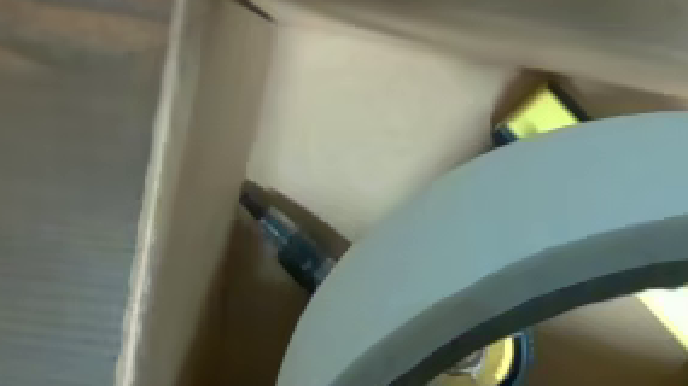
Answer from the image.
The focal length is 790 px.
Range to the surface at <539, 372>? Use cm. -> 25.4 centimetres
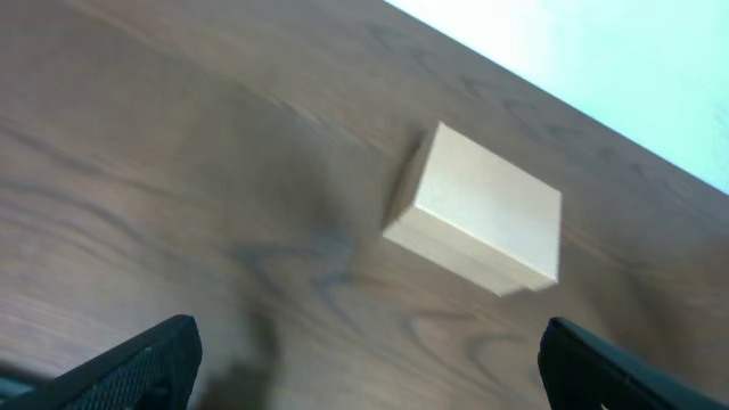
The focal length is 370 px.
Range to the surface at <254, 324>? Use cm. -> 39.1 centimetres
